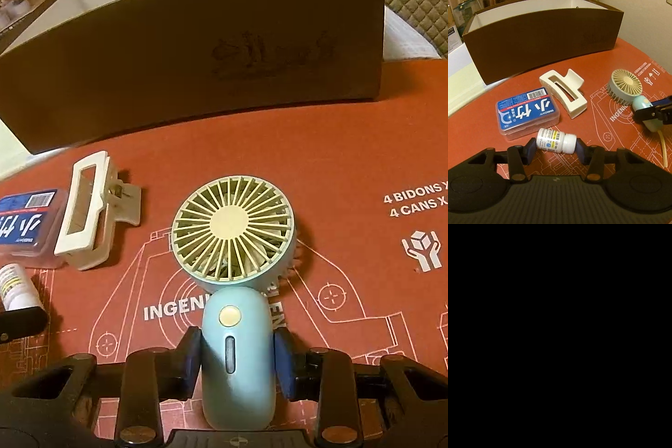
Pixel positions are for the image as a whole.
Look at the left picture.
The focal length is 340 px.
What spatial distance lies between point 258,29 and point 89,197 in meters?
0.163

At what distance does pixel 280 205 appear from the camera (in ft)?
0.505

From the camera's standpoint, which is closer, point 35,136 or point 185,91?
point 185,91

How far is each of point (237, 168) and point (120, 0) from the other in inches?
5.75

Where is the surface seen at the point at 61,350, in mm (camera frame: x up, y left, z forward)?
(-80, 107, 194)

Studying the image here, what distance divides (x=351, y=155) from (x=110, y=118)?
0.201 meters

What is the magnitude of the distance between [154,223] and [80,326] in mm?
85

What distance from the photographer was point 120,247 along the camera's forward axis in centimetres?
22.6

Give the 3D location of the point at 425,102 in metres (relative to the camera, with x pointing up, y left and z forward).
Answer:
(0.104, -0.163, 0.234)

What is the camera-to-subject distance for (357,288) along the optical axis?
17.1cm

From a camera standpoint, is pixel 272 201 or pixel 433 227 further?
pixel 433 227

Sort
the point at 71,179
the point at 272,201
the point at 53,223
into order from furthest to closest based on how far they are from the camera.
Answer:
the point at 71,179, the point at 53,223, the point at 272,201

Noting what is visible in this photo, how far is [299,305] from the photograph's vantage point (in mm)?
174

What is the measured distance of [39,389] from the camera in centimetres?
6.9

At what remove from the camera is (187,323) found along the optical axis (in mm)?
185

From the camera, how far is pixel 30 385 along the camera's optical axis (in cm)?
6.8

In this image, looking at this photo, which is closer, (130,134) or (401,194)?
(401,194)

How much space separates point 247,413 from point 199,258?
0.070 m

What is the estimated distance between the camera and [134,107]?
27.3cm

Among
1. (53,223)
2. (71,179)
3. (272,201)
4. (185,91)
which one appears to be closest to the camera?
(272,201)

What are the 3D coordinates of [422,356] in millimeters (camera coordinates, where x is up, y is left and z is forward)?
(-64, -99, 141)

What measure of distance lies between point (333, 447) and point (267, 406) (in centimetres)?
6.8

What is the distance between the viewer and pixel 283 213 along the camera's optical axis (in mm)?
157
